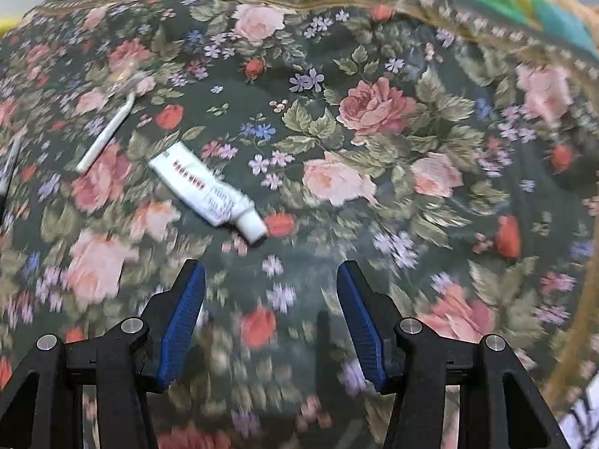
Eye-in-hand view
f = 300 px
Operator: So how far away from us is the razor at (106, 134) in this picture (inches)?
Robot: The distance from the camera to the razor at (106, 134) is 8.9 inches.
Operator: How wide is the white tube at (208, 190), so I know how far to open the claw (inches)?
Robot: Side to side, the width of the white tube at (208, 190) is about 1.0 inches.
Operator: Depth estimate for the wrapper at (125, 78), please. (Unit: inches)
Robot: The depth of the wrapper at (125, 78) is 10.5 inches.
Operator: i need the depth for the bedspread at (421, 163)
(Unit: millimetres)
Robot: The camera sees the bedspread at (421, 163) at a depth of 182 millimetres.
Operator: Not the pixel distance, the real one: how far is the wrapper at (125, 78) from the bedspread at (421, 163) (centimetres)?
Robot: Straight-line distance, the wrapper at (125, 78) to the bedspread at (421, 163): 28.0 centimetres.
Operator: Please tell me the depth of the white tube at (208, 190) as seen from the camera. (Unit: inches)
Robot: The white tube at (208, 190) sits 7.3 inches from the camera.
